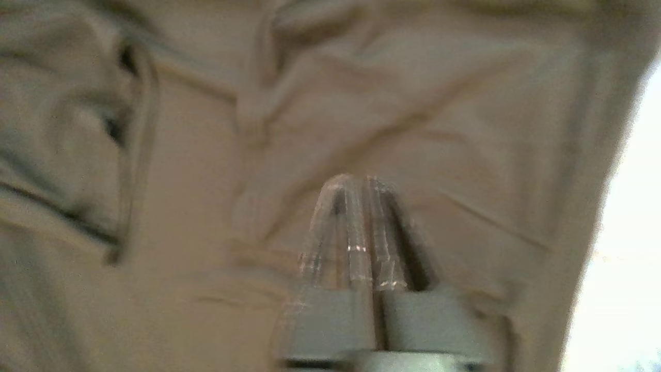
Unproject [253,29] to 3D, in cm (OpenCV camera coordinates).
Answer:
(-5.0, -10.0, 21.0)

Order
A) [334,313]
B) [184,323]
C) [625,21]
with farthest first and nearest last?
[184,323], [625,21], [334,313]

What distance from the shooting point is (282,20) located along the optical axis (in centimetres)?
20.6

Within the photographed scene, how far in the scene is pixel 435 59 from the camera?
0.20m

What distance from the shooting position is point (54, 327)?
0.821 ft

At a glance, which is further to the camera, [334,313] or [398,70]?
[398,70]

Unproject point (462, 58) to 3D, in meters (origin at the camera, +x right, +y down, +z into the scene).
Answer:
(0.077, -0.076, 0.195)

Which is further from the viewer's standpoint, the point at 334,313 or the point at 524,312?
the point at 524,312

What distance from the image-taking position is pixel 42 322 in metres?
0.25

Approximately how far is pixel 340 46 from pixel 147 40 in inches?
5.10

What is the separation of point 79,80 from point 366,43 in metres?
0.20

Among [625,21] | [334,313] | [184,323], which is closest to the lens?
[334,313]

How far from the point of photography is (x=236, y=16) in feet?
0.69

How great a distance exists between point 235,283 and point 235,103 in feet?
0.41

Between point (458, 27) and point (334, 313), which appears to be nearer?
point (334, 313)

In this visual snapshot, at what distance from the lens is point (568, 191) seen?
0.20 metres

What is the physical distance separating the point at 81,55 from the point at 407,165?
237 millimetres

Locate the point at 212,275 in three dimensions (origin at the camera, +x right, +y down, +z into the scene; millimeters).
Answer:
(-85, 62, 235)

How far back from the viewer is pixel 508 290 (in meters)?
0.21

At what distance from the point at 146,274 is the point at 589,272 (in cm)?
29.5

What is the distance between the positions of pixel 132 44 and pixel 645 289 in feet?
1.19

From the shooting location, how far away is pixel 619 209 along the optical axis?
19.6cm

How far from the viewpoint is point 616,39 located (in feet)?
0.60
